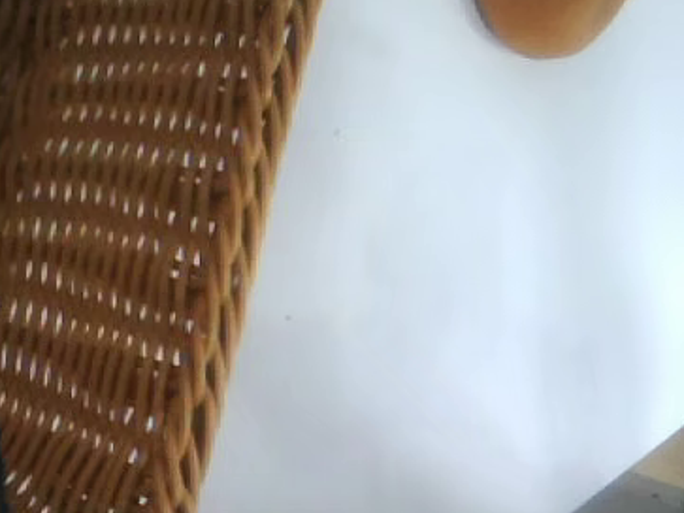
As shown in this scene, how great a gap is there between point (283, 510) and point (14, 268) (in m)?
0.166

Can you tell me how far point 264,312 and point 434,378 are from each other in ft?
0.354

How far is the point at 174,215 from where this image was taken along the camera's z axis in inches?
9.18

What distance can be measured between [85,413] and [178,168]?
0.210 feet

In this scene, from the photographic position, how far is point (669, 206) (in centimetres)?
56.2

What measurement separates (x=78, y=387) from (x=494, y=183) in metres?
0.253

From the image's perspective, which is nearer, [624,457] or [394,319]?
[394,319]

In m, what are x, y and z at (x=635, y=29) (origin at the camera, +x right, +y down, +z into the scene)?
(0.154, -0.119, 0.513)

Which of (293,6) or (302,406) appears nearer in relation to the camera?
(293,6)

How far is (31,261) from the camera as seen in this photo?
257 millimetres

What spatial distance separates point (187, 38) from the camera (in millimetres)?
241

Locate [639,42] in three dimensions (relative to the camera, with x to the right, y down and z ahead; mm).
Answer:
(157, -113, 516)

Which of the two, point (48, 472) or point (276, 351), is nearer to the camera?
point (48, 472)

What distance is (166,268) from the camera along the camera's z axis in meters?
0.230

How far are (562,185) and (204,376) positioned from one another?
303mm

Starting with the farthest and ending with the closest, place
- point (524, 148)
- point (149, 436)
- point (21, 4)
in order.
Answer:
point (524, 148)
point (21, 4)
point (149, 436)

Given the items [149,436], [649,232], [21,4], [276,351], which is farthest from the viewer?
[649,232]

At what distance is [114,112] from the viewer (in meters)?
0.252

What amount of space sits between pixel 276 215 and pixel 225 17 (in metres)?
0.129

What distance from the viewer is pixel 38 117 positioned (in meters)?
0.265

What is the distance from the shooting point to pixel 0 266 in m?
0.261

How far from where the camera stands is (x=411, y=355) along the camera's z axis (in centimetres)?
42.1

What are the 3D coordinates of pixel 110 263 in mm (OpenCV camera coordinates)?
(-57, 2, 242)
